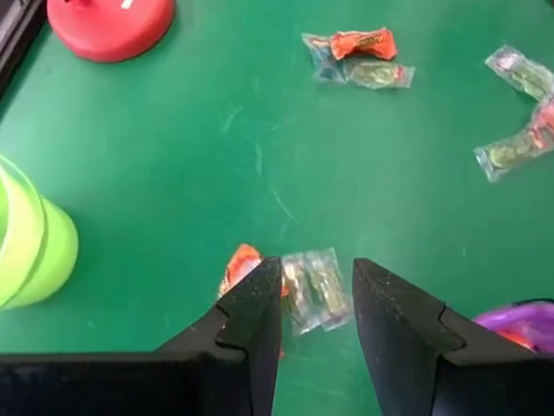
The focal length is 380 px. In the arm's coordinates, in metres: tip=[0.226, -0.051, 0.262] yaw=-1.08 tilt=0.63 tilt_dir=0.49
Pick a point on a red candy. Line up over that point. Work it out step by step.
Red candy: at (372, 44)
Where the gripper would land: (297, 305)
Error right in the image ≈ 0.088 m
Error up in the image ≈ 0.279 m
Image right, in the arm's axes = (cos(yaw), sin(yaw)) = (cos(-1.08), sin(-1.08)) = (0.471, -0.882)
Image up, in the arm's axes = (-sin(yaw), cos(yaw)) = (0.882, 0.471)
Move = error right × image right + error up × image up = 0.088 × (0.471, -0.882) + 0.279 × (0.882, 0.471) = (0.288, 0.054) m
New position = tip + move = (0.226, -0.051) + (0.288, 0.054) = (0.514, 0.003) m
Distance to move = √(0.288² + 0.054²) = 0.293 m
Lined up before moving (within 0.02 m)? 0.293 ≥ 0.02, so no
